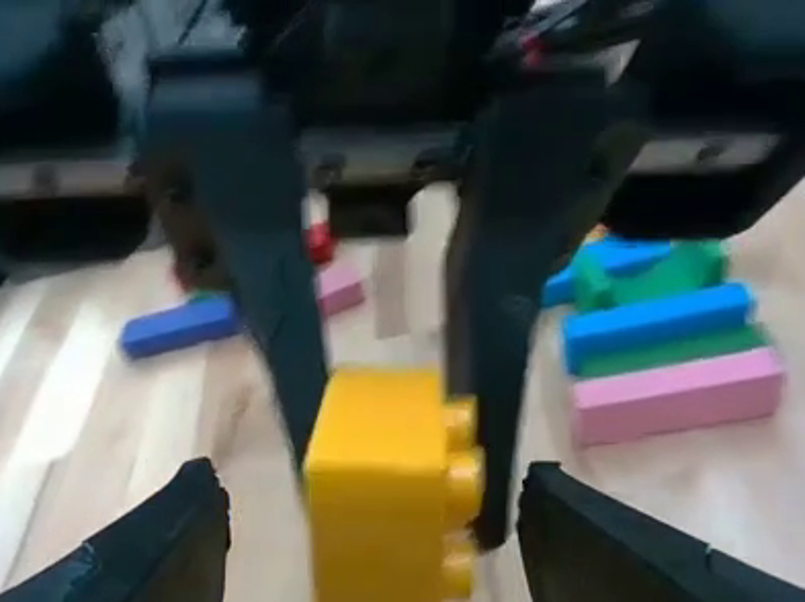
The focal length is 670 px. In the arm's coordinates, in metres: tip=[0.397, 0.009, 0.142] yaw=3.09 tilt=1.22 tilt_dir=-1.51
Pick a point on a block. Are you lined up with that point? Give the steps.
Block: pixel (394, 498)
Going straight down, the gripper lands at: (376, 490)
Error right in the picture ≈ 0.005 m
Error up in the picture ≈ -0.015 m
Picture right, in the arm's axes = (cos(yaw), sin(yaw)) = (cos(3.09), sin(3.09)) = (-0.999, 0.052)
Picture up, in the arm's axes = (-sin(yaw), cos(yaw)) = (-0.052, -0.999)
Move = error right × picture right + error up × picture up = 0.005 × (-0.999, 0.052) + (-0.015) × (-0.052, -0.999) = (-0.004, 0.015) m
Target = tip + move = (0.397, 0.009) + (-0.004, 0.015) = (0.393, 0.024) m
Distance to move = √((-0.004)² + 0.015²) = 0.016 m
Lined up (within 0.02 m)? 0.016 < 0.02, so yes
